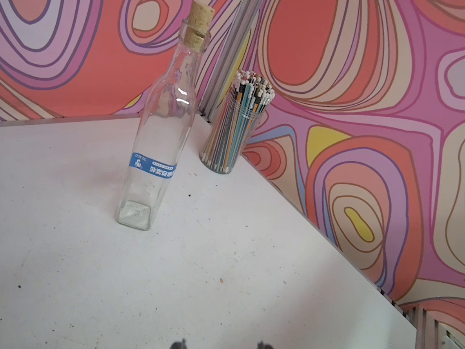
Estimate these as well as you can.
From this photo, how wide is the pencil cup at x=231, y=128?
approximately 7.7 cm
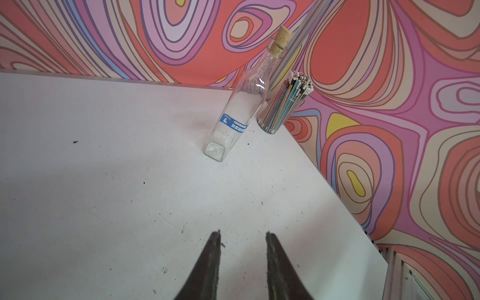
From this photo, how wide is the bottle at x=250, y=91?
approximately 5.4 cm
